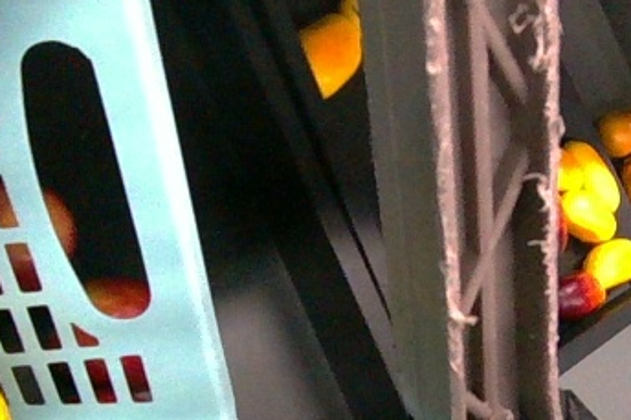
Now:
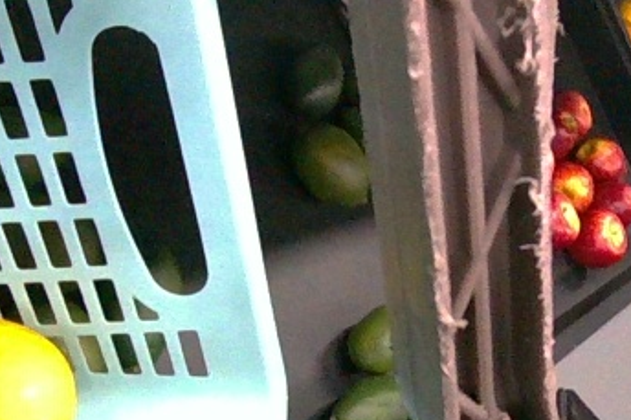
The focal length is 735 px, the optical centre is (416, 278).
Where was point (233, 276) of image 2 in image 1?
moved
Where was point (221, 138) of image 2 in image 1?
moved
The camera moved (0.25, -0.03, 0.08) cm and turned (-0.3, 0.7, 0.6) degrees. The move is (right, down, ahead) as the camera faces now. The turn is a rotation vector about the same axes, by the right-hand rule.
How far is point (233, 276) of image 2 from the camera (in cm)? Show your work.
Same point in image 1: it moved, so can't triangulate
Depth by eye ≈ 26.3 cm
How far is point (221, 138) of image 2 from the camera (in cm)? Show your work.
Same point in image 1: it moved, so can't triangulate
Depth by eye ≈ 23.9 cm
